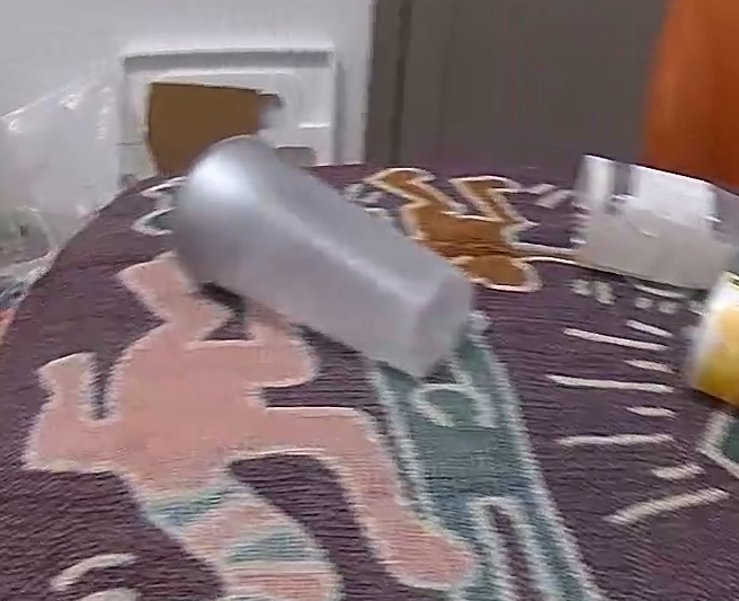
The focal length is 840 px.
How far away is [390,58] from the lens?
177.8cm

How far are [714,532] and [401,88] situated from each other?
5.244 ft

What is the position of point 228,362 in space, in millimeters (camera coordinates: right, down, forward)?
(-69, 29, 407)

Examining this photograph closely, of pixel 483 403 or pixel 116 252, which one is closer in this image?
pixel 483 403

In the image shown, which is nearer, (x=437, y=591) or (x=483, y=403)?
(x=437, y=591)

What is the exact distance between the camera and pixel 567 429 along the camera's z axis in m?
0.373

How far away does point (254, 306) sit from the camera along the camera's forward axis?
45.8cm

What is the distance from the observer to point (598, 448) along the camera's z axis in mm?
364

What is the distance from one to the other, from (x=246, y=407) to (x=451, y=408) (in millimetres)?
93

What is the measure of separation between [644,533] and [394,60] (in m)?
1.590

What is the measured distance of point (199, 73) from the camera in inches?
67.84

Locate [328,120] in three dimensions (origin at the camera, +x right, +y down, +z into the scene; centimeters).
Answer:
(-9.2, -39.2, 179.7)

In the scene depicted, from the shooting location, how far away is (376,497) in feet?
1.086

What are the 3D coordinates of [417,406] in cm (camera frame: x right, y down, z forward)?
(2.2, 4.8, 38.1)

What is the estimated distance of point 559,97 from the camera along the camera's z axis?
1.851 meters

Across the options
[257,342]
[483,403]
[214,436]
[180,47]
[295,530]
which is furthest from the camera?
[180,47]

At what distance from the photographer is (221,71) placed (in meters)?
1.727

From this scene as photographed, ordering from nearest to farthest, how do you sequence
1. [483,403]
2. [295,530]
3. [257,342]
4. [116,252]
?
[295,530]
[483,403]
[257,342]
[116,252]

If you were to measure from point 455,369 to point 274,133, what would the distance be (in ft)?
4.815

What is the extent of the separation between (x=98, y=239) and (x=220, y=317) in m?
0.130

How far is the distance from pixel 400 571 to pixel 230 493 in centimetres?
7.7

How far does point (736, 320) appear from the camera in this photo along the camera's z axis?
0.369 meters

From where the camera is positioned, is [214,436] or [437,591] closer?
[437,591]
